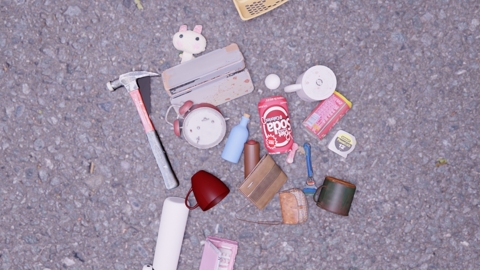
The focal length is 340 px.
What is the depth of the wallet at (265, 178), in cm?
89.2
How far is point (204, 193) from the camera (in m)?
0.851
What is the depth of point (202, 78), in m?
0.854
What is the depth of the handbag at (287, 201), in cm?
92.2
